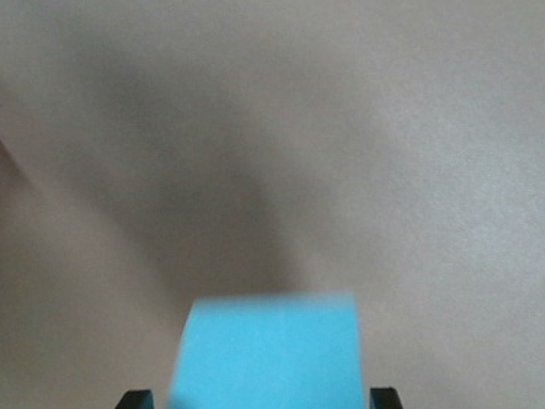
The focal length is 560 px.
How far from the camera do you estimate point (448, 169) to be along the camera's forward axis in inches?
10.89

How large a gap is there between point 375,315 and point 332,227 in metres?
0.05

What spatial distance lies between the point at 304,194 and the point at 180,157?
2.62 inches

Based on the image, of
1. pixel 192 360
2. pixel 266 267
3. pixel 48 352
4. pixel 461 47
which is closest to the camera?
pixel 192 360

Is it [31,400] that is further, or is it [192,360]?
[31,400]

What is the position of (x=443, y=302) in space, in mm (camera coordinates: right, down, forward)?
(89, 50, 287)

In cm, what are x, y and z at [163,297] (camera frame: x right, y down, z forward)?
(-5.8, 5.0, 30.6)

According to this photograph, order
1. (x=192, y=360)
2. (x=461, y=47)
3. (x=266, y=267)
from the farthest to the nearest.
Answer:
1. (x=266, y=267)
2. (x=461, y=47)
3. (x=192, y=360)

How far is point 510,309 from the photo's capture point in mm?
283

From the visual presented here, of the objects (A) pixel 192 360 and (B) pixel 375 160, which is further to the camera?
(B) pixel 375 160

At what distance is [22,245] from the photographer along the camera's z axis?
0.31 metres

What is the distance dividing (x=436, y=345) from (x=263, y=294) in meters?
0.10

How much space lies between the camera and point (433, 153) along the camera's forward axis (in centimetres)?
27.6

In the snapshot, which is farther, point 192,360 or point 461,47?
point 461,47

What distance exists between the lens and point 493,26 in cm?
26.4

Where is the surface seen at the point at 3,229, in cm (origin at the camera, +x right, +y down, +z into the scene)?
(-14.6, 1.3, 31.2)

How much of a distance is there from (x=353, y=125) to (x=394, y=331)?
0.357ft

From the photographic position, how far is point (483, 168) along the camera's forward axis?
0.900ft

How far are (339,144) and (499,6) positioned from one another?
100 mm

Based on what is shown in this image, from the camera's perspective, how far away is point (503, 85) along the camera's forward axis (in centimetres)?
26.7

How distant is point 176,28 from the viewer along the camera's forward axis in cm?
28.3

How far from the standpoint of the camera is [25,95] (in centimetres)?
29.9

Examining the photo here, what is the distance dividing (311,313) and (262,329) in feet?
0.06
